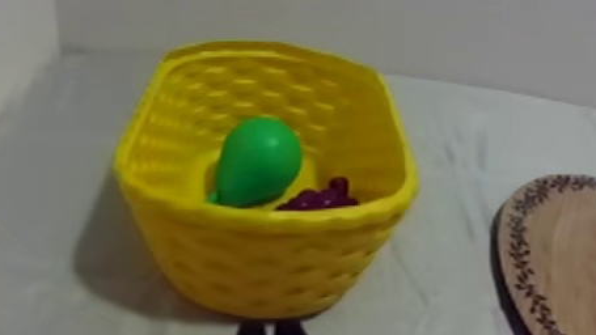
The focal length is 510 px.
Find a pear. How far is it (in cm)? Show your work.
Pixel: (258, 161)
Edges: (220, 154), (298, 173)
Apparent size = sqrt((298 - 220)^2 + (173 - 154)^2) = 80 px
Physical size: about 6.5 cm
Distance = focal length * physical size / apparent size = 510 * 6.5 / 80 = 41.4 cm
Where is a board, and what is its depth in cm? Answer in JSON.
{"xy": [566, 261], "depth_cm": 38.5}
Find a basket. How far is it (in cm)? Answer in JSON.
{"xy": [263, 266], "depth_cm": 29.2}
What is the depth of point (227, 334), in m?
0.334
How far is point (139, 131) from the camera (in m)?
0.335
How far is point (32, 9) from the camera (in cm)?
57.7
